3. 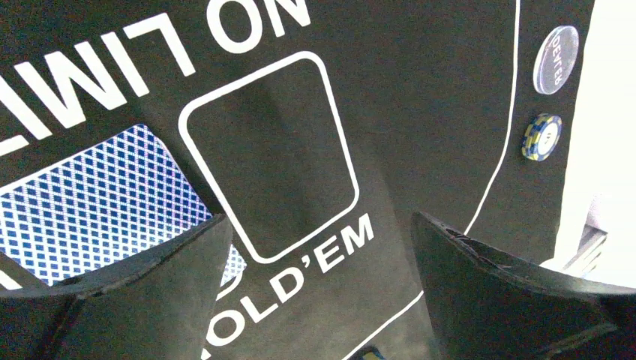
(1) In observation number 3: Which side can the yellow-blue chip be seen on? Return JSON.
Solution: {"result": "right"}
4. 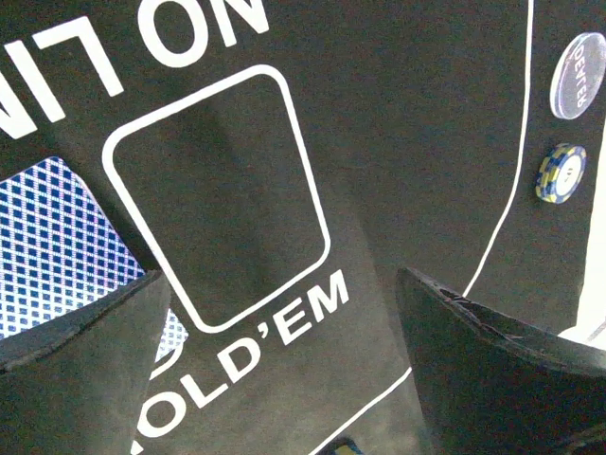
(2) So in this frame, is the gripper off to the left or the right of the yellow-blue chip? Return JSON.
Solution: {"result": "left"}
